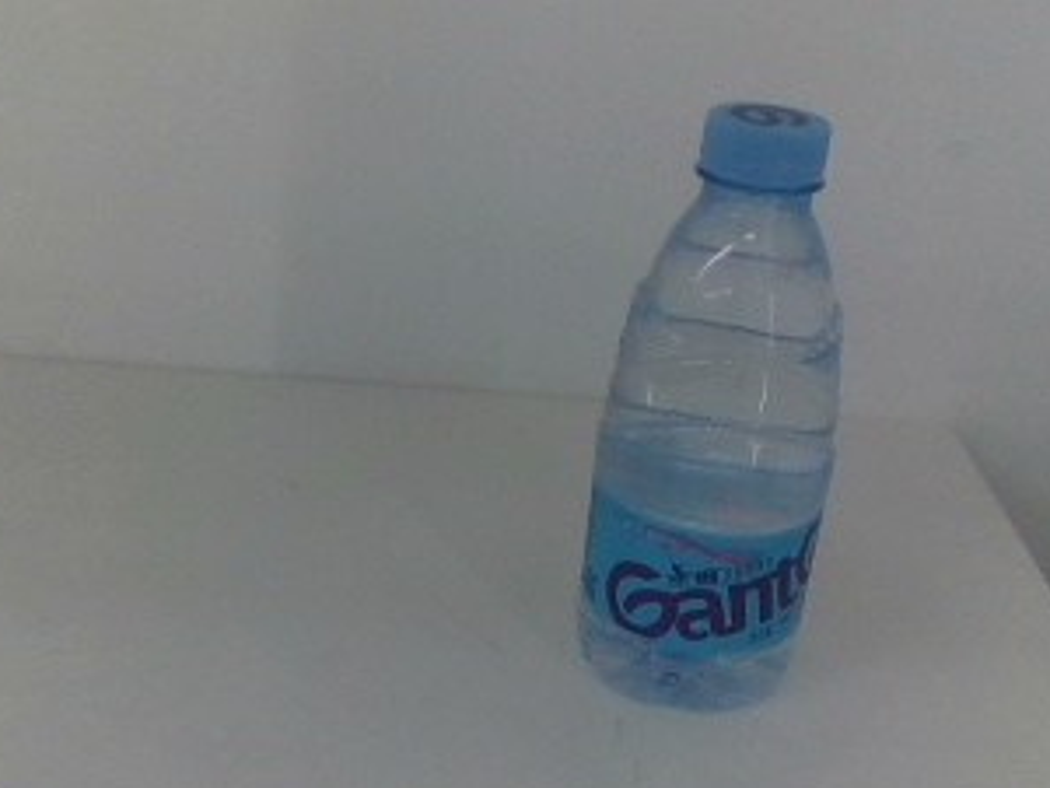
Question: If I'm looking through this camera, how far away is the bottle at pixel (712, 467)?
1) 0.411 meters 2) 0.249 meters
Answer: 1

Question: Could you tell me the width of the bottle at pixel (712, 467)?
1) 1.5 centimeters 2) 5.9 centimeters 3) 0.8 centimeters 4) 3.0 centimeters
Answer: 2

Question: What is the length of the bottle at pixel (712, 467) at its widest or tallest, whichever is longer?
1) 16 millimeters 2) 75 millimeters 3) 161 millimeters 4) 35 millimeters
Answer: 3

